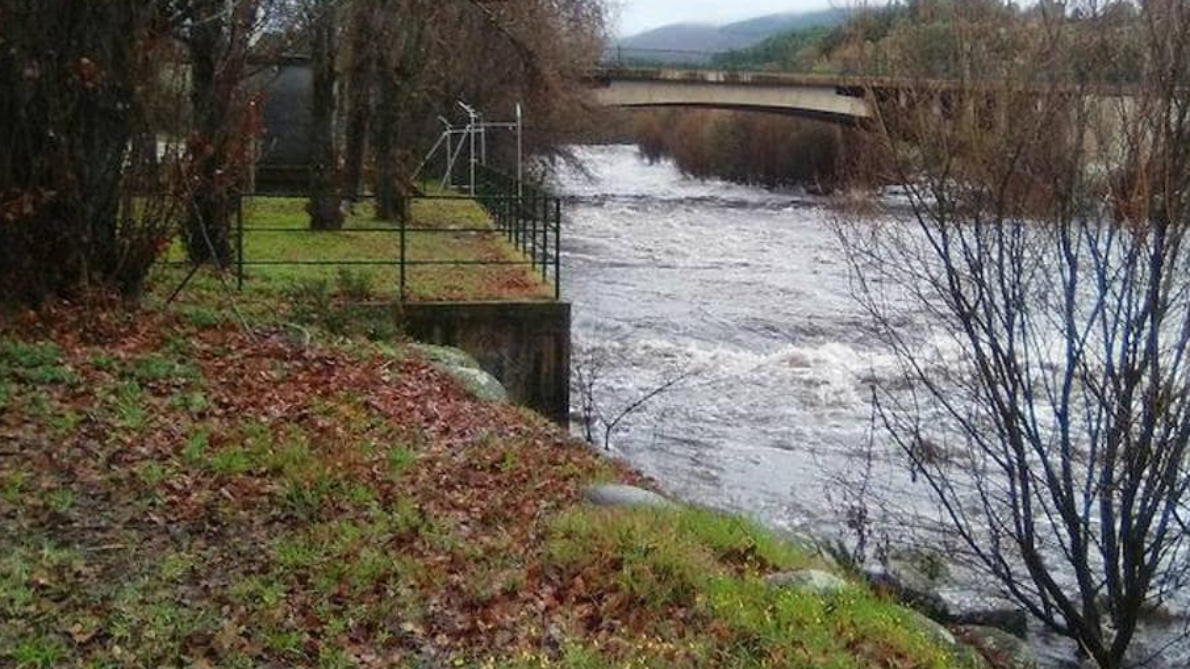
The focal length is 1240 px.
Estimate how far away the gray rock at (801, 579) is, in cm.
580.9
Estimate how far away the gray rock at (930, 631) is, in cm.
609.4
